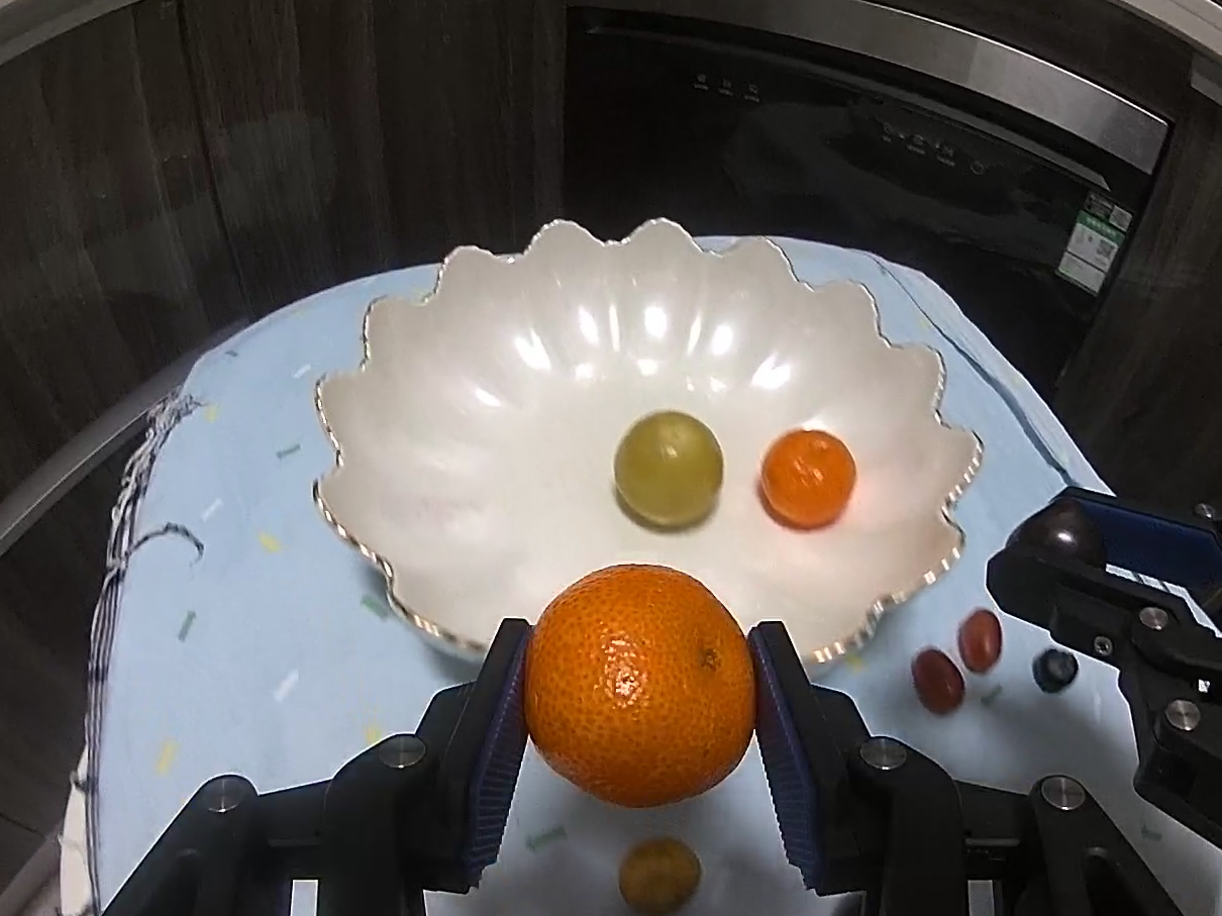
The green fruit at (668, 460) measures 4.6 cm across.
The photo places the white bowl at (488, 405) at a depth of 31.5 cm.
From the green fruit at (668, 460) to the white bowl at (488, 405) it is 11.3 cm.
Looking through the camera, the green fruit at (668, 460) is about 25.4 cm away.
